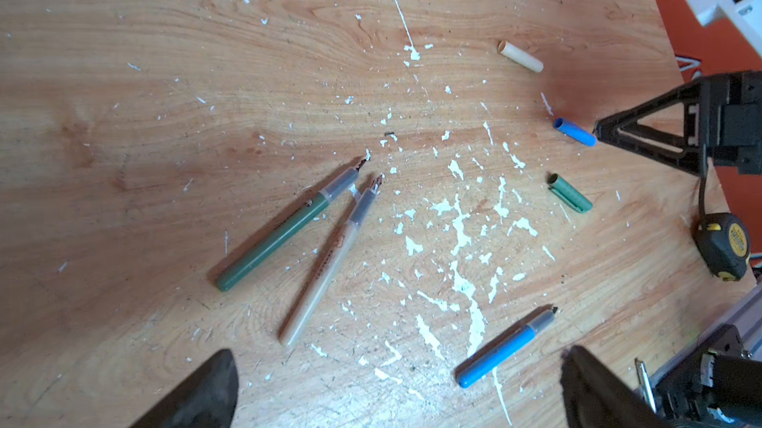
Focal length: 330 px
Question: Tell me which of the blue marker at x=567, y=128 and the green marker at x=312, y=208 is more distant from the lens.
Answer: the blue marker

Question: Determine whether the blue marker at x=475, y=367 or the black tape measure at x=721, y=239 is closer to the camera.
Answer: the blue marker

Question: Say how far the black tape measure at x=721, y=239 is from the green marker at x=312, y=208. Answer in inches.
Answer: ~20.9 inches

